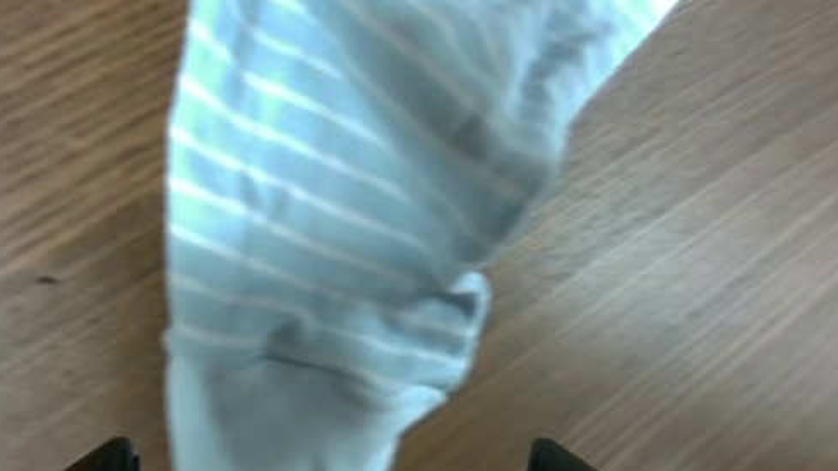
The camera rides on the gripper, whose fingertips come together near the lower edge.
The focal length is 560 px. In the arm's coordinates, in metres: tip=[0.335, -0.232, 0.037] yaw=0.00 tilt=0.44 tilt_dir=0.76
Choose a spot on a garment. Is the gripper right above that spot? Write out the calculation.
Garment: at (388, 84)
Going straight down, the gripper lands at: (270, 373)
Error right in the picture ~ 0.030 m
Error up in the picture ~ 0.072 m
Picture right, in the arm's axes = (cos(yaw), sin(yaw)) = (cos(0.00), sin(0.00)) = (1.000, 0.000)
Picture up, in the arm's axes = (-sin(yaw), cos(yaw)) = (0.000, 1.000)
Move = error right * picture right + error up * picture up = 0.030 * (1.000, 0.000) + 0.072 * (0.000, 1.000) = (0.030, 0.072) m
Target = tip + move = (0.335, -0.232) + (0.030, 0.072) = (0.365, -0.160) m
Distance to move = sqrt(0.030**2 + 0.072**2) = 0.078 m
Lined up (within 0.02 m)? 0.078 >= 0.02, so no
